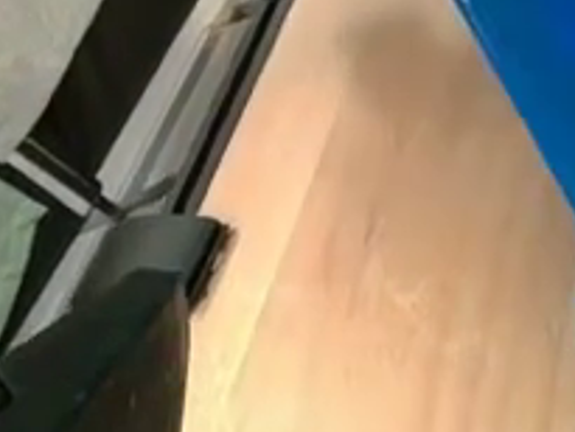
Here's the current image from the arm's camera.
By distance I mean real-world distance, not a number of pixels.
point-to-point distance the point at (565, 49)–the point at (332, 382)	7.6 centimetres
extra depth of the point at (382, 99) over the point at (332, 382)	3.9 centimetres
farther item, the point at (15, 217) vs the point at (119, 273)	the point at (15, 217)
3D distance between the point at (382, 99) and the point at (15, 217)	190.1 centimetres
